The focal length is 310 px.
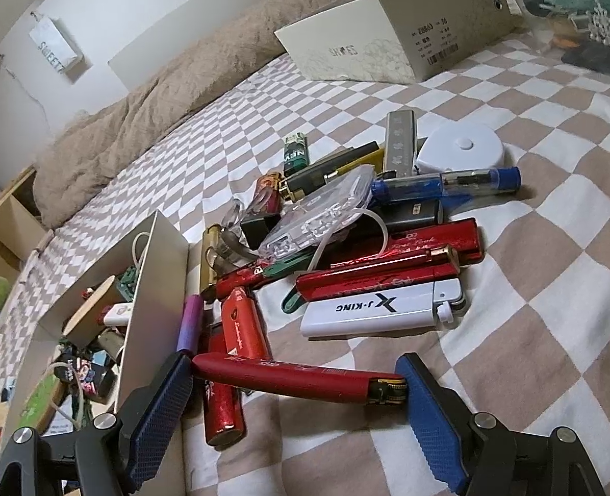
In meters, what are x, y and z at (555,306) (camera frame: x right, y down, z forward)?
(0.095, 0.020, 0.090)

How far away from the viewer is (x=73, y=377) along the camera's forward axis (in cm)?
18.2

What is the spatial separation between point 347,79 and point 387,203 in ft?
1.13

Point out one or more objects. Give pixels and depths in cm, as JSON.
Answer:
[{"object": "long red lighter", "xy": [291, 375], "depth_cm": 10.0}, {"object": "shoe box", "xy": [394, 30], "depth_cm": 26.4}, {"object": "brown blanket", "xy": [200, 76], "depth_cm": 88.1}, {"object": "white J-KING lighter", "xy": [381, 314], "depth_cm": 12.9}]

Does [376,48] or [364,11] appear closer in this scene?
[364,11]

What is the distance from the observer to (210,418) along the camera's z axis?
5.26 inches

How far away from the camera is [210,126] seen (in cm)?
63.9

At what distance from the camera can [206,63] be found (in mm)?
873

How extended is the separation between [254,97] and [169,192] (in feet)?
1.02

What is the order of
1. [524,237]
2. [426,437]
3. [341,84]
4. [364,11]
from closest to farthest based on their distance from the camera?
[426,437], [524,237], [364,11], [341,84]

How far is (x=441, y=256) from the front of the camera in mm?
126

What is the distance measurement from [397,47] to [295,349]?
0.32 m

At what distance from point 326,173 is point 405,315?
0.474 ft

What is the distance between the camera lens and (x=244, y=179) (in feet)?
1.10

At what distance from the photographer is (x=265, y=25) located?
0.80 m

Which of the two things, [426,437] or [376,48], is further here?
[376,48]

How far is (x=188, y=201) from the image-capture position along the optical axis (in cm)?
38.7

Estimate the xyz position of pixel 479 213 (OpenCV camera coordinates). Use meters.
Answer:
(0.091, -0.020, 0.147)
